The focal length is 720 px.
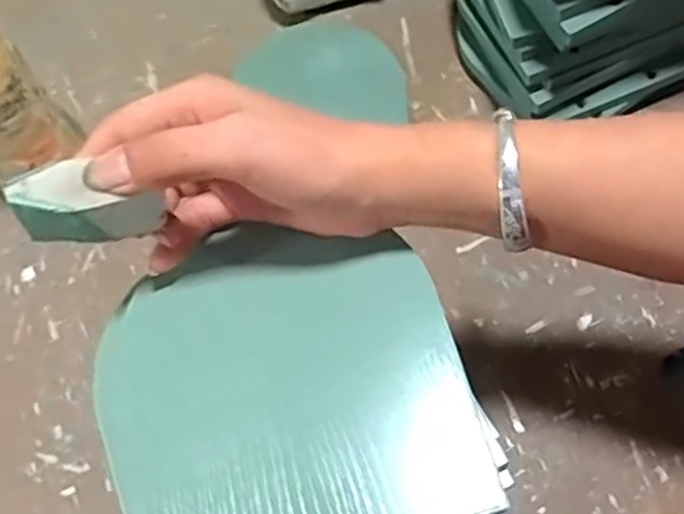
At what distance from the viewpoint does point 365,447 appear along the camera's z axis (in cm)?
30.6

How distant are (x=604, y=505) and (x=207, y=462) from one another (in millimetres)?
287

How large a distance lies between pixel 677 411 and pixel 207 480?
340 millimetres

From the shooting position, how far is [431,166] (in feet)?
0.983

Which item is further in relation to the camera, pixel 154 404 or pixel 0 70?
pixel 0 70

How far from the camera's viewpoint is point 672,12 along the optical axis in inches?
20.83

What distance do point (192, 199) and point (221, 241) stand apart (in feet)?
0.077

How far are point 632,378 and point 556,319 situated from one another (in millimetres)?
71

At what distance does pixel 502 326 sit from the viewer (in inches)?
20.66

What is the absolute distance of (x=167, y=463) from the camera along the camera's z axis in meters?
0.313

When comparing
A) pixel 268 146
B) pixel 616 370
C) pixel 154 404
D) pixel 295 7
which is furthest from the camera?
pixel 295 7

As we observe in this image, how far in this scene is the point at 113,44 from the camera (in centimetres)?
70.3

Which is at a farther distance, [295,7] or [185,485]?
[295,7]

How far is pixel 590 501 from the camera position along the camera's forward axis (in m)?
0.463

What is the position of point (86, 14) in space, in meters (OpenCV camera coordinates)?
(-0.220, -0.214, 0.719)

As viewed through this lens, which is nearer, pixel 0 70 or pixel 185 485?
pixel 185 485

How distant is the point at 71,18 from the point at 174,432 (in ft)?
1.697

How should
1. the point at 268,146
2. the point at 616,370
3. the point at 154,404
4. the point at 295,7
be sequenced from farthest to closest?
the point at 295,7 > the point at 616,370 > the point at 154,404 > the point at 268,146

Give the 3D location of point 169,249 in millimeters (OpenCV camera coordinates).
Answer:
(-72, -2, 337)

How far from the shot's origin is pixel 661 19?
0.530m

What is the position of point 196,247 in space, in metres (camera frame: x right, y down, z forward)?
(-0.066, -0.003, 0.366)

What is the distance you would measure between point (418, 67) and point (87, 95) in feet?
0.931

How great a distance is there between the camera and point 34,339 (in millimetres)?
587
